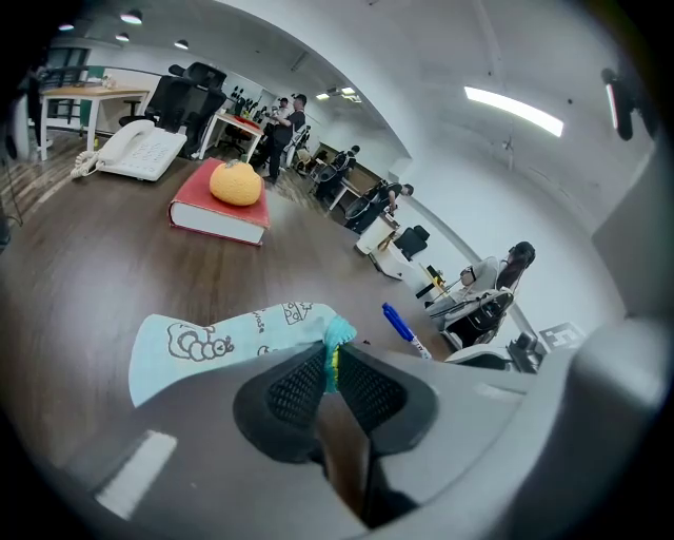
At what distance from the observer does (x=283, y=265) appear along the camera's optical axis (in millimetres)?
315

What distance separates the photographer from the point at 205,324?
0.501 feet

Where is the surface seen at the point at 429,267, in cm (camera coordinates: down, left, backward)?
(0.9, -151.6, -224.3)

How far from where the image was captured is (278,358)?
7.9cm

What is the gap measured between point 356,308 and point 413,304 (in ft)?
1.367

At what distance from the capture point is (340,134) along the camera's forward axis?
4652 mm

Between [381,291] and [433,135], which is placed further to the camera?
[433,135]

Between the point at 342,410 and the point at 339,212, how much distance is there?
4.125 m

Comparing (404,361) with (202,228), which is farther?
(202,228)

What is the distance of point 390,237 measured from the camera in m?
0.604

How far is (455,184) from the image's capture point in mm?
2315

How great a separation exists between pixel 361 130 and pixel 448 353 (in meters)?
5.807

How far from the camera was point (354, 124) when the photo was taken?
422.3 cm

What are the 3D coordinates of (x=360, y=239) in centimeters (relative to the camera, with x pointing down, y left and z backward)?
(-11.2, -11.8, -64.4)

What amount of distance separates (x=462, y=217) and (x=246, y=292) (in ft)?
10.694

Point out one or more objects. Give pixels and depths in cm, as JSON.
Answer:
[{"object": "pouch", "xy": [329, 349], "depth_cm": 10.4}]

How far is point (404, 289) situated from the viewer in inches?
27.99

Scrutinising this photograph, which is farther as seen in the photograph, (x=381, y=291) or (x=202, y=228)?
(x=381, y=291)
